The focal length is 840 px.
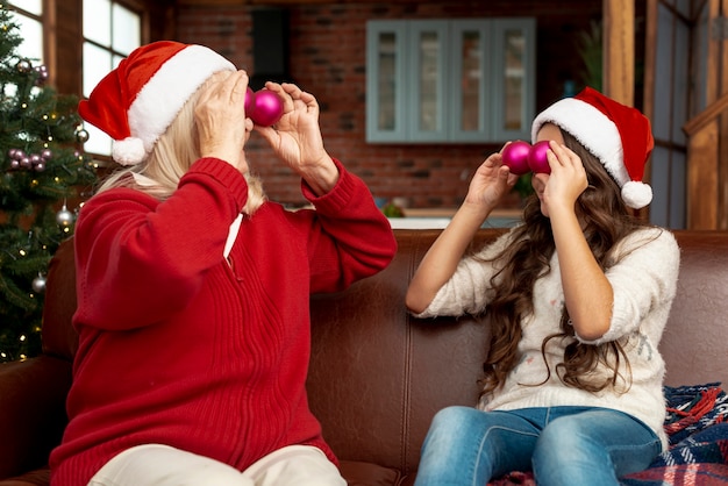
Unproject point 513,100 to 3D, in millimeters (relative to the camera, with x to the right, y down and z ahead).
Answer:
(1189, -1133, 6648)

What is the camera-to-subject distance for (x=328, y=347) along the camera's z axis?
1824 millimetres

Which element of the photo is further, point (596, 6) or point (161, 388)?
point (596, 6)

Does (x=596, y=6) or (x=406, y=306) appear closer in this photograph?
(x=406, y=306)

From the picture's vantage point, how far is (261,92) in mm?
1524

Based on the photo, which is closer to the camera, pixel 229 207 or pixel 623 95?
pixel 229 207

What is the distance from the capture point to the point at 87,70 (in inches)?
209

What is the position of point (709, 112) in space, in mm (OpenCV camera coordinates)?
(1493, -565, 3607)

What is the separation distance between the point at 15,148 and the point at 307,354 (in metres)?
1.44

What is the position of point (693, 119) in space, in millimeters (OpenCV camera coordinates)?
(1532, -576, 3885)

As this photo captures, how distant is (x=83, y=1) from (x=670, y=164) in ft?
11.9

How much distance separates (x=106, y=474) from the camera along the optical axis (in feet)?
4.08

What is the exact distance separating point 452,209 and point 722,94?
336 cm

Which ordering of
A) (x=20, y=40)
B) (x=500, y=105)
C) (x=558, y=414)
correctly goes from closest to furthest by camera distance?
1. (x=558, y=414)
2. (x=20, y=40)
3. (x=500, y=105)

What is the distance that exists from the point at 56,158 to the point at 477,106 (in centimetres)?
456

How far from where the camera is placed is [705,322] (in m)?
1.74

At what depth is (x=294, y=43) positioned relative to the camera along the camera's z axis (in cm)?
718

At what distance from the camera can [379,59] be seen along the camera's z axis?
269 inches

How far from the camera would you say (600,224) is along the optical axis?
1660mm

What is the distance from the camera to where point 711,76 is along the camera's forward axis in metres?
3.75

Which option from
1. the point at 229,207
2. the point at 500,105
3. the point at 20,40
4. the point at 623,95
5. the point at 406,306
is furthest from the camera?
the point at 500,105

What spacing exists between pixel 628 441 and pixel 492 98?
5.44 metres

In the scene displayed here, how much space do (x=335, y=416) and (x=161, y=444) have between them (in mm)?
559
